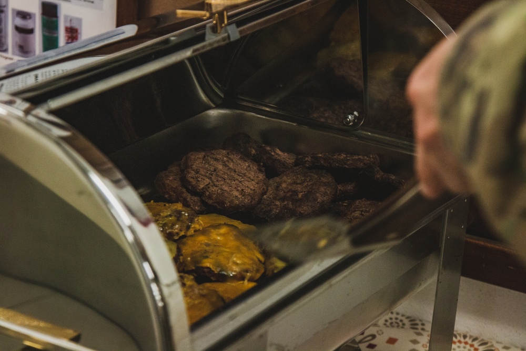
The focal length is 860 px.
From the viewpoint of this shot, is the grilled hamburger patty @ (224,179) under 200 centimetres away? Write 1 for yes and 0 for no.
1

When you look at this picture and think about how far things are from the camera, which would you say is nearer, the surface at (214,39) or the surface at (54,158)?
The surface at (54,158).

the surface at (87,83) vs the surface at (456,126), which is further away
The surface at (87,83).

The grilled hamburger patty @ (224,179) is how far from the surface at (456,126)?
Around 54.1 centimetres.

